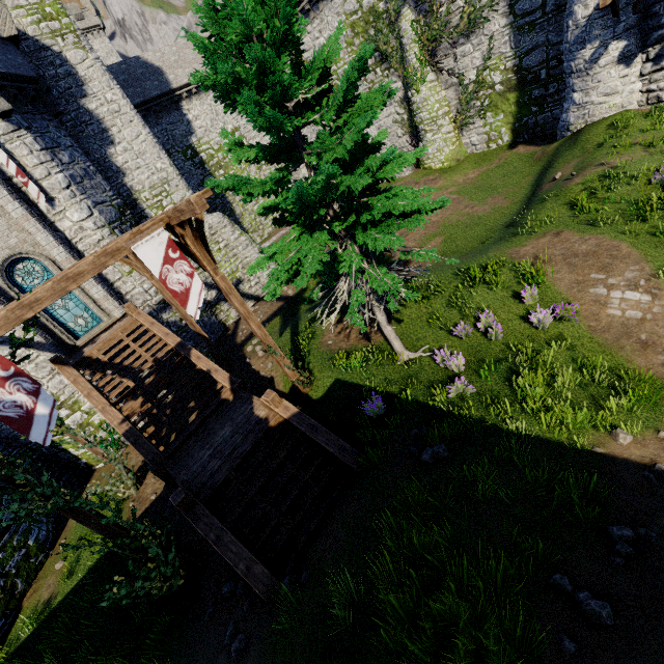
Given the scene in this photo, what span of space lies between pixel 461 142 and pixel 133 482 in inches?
1105

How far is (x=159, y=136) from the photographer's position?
85.9 ft

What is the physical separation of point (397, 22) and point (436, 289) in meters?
20.4

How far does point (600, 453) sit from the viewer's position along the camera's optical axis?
20.3ft

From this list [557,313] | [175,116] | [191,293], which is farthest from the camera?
[175,116]

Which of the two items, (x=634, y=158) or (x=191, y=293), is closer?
(x=191, y=293)

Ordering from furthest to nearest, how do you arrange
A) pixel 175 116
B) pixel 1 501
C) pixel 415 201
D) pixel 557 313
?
1. pixel 175 116
2. pixel 1 501
3. pixel 557 313
4. pixel 415 201

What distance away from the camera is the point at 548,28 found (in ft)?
57.6

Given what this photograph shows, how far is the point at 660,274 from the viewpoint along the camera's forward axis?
8.91 m

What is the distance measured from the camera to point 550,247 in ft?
37.3

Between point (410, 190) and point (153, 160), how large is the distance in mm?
17527

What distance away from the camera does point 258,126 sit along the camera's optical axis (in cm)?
630

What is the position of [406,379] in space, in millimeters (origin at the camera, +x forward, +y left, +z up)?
(9898, -2212, -1407)

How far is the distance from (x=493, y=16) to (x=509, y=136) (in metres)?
6.41

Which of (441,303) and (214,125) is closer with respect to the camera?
(441,303)

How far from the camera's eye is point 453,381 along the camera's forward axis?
9.05 meters

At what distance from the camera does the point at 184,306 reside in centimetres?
784

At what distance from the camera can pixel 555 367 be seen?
8.36m

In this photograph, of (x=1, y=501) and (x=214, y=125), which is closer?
(x=1, y=501)

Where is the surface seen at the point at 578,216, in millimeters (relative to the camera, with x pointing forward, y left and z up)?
(12016, -8918, 4187)

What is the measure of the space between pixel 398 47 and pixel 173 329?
2314 cm

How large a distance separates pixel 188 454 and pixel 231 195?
26708 mm

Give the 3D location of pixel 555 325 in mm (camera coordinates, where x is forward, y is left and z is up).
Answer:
(9328, -6282, 189)
